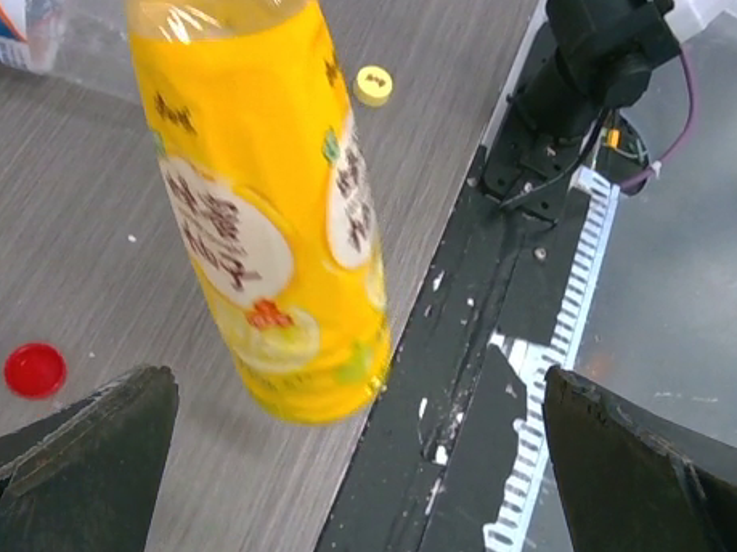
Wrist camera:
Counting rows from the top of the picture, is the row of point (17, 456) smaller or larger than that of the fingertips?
The row number is larger for point (17, 456).
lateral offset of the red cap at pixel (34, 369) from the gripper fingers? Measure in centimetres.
Approximately 19.1 centimetres to the left.
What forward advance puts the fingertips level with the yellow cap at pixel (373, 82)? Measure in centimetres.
Roughly 36.5 centimetres ahead of the tips.
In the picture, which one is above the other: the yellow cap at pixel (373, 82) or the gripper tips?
In the picture, the yellow cap at pixel (373, 82) is above the gripper tips.
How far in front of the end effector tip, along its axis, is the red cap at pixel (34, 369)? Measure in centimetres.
Around 12.1 centimetres to go.
